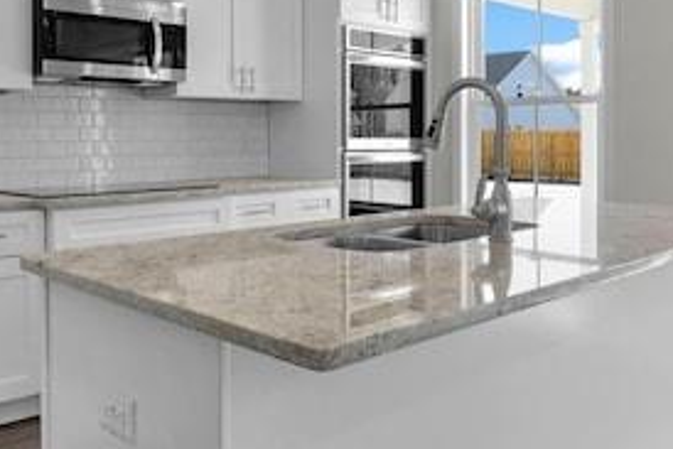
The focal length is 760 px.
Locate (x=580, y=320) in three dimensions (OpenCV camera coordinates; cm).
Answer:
(60, 23, 203)

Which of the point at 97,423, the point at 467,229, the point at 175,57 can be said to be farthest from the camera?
the point at 175,57

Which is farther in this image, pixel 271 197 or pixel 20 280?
pixel 271 197

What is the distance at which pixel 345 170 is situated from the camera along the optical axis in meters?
4.33

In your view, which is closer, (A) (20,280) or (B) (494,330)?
(B) (494,330)

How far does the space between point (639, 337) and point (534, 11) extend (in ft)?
8.59

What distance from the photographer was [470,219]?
2330 mm

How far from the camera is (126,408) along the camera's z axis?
1.33 metres

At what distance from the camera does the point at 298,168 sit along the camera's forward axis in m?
4.48

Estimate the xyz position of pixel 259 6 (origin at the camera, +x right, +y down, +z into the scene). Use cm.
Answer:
(-43, -121, 412)

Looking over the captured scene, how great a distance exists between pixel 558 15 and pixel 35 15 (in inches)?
112

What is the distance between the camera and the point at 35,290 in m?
2.94

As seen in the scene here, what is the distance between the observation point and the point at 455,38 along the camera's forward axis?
4.66 metres

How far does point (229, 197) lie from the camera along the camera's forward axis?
3679 mm

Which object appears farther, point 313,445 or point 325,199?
point 325,199

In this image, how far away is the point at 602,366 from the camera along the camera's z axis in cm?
215

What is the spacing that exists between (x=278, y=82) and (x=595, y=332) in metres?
2.63

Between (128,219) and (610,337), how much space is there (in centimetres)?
195

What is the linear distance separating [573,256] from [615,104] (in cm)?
270

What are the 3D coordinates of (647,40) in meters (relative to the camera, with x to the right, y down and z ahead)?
(1.54, -0.94, 3.96)

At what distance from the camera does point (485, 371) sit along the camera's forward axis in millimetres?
1674

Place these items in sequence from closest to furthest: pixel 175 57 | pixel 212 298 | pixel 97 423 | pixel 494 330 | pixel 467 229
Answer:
pixel 212 298 → pixel 97 423 → pixel 494 330 → pixel 467 229 → pixel 175 57

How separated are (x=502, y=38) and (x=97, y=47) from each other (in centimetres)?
245
